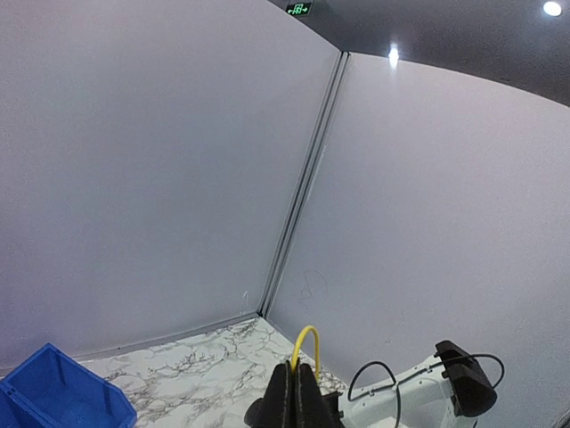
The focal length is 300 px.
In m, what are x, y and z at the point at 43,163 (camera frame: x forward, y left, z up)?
(0.409, 0.446, 0.102)

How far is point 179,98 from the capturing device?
1.850ft

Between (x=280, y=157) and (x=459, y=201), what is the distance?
50.3 cm

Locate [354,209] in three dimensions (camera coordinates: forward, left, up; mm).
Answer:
(863, -185, 29)

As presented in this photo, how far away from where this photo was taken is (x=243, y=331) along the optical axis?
929mm

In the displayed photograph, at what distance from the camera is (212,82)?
601mm

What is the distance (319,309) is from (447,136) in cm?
64.6

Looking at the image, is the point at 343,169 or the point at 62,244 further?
the point at 343,169

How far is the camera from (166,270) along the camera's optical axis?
714 millimetres

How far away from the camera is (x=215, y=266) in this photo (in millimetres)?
833

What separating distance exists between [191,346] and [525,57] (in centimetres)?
196.9

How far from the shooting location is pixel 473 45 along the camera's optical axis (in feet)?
4.267

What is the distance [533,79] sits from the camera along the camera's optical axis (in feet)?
3.661

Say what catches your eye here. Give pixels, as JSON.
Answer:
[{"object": "yellow cable", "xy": [297, 344]}]

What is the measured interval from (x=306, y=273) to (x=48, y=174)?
2.583 feet

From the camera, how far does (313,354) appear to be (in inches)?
35.80

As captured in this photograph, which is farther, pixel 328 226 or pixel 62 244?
pixel 328 226

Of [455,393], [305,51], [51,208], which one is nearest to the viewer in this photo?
[455,393]
